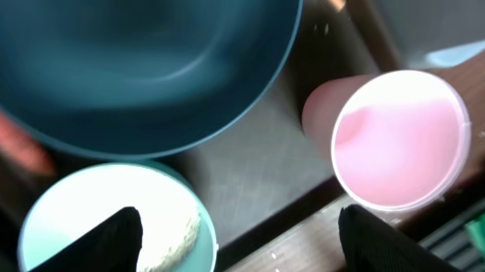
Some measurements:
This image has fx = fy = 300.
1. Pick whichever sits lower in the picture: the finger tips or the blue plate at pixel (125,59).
The finger tips.
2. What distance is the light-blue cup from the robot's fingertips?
16.5 cm.
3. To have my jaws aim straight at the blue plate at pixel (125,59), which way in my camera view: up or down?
Up.
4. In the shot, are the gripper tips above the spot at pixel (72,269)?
Yes.
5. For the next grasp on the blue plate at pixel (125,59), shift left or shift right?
Left.
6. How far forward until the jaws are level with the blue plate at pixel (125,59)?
13.7 cm.
